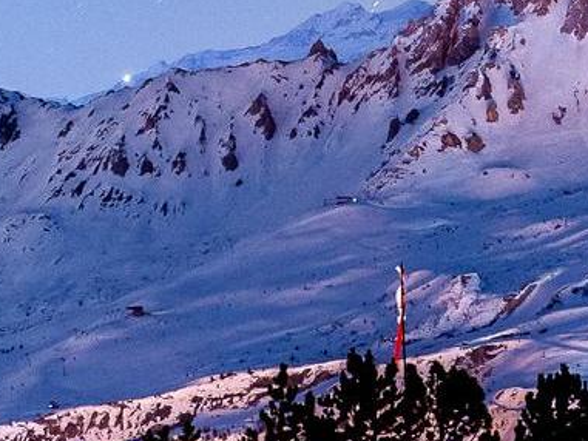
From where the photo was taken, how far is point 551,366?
55552mm

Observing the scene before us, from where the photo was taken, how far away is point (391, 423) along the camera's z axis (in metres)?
27.8

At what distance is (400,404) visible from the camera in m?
28.0

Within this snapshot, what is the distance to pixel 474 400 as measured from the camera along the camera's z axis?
28.3 metres

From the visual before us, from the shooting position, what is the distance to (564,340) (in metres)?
59.9

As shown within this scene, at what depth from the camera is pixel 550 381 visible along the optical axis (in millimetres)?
27570

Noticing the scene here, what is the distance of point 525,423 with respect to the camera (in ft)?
89.9

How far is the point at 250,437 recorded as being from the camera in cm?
2958
